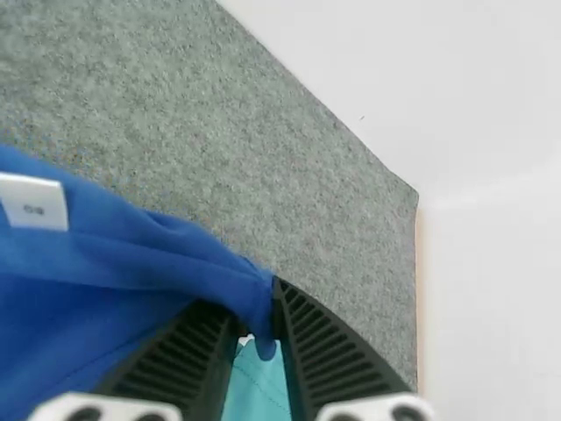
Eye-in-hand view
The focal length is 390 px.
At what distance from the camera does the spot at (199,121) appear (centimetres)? 30.3 centimetres.
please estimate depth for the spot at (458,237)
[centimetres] 49.9 centimetres.
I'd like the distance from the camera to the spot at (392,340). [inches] 16.2 inches.
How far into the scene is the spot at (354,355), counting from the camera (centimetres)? 9.3 centimetres.
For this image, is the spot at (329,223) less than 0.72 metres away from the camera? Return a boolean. True
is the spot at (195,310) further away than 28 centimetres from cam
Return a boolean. False
